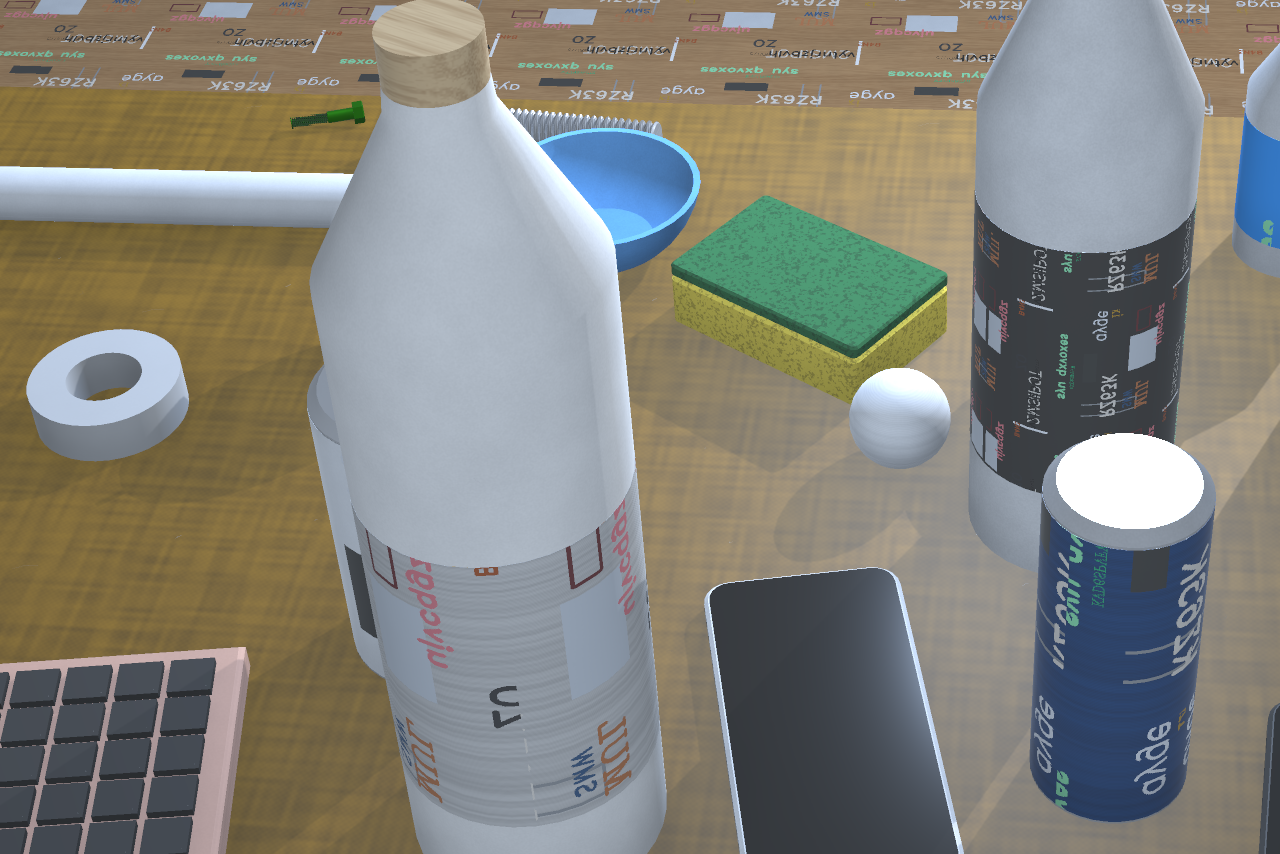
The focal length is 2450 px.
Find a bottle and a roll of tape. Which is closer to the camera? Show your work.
Bottle: pixel (491, 463), depth ~ 69.3 cm
Roll of tape: pixel (115, 416), depth ~ 100.4 cm
Depths: 69.3 < 100.4
Closer: bottle
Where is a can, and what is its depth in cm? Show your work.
Position in the image: (1118, 625)
Edges: (1036, 619), (1200, 637)
Span in the image = sqrt((1200 - 1036)**2 + (637 - 619)**2) = 165 px
Actual span ~ 5.2 cm
Depth = focal length * actual span / span in the image = 2450 * 5.2 / 165 = 77.2 cm
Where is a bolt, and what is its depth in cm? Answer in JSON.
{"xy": [333, 116], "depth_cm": 119.1}
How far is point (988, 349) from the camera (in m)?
0.877
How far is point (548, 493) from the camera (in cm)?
70.7
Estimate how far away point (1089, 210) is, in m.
0.813
